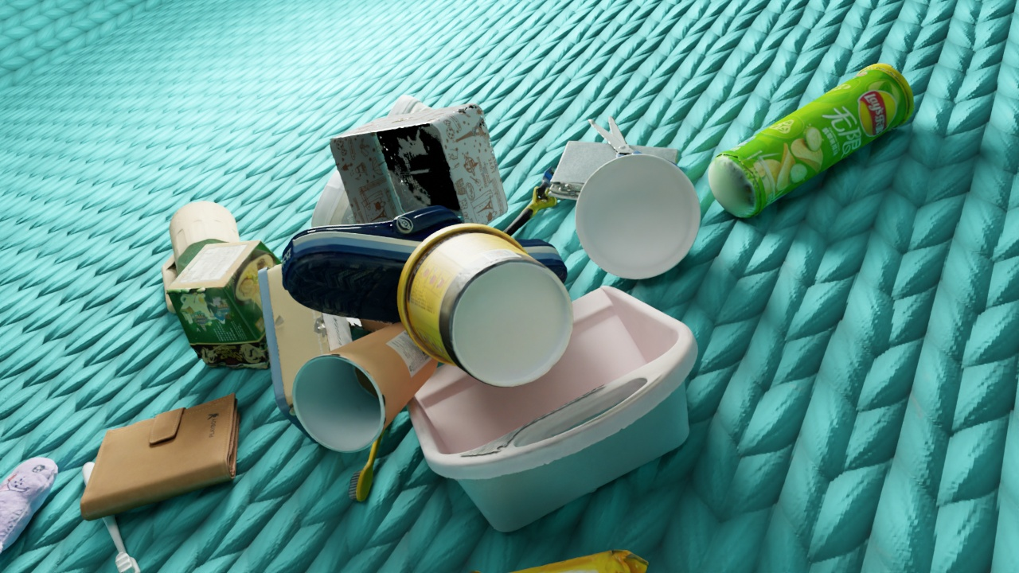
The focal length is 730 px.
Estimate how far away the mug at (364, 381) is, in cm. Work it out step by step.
Opposite edges: (306, 433), (407, 333)
Actual size across the view: about 11.6 cm
Apparent size = sqrt((407 - 306)^2 + (433 - 333)^2) = 142 px
Depth = focal length * actual size / apparent size = 730 * 11.6 / 142 = 59.6 cm
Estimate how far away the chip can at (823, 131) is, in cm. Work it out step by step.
Opposite edges: (715, 198), (907, 82)
Actual size across the view: about 22.9 cm
Apparent size = sqrt((907 - 715)^2 + (198 - 82)^2) = 224 px
Depth = focal length * actual size / apparent size = 730 * 22.9 / 224 = 74.6 cm
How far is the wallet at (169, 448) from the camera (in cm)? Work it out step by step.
Opposite edges: (85, 485), (238, 439)
Actual size across the view: about 14.9 cm
Apparent size = sqrt((238 - 85)^2 + (485 - 439)^2) = 160 px
Depth = focal length * actual size / apparent size = 730 * 14.9 / 160 = 68.0 cm
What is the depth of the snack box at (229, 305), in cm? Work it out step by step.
Opposite edges: (222, 241), (222, 366)
Actual size across the view: about 13.6 cm
Apparent size = 366 - 241 = 125 px
Depth = focal length * actual size / apparent size = 730 * 13.6 / 125 = 79.4 cm
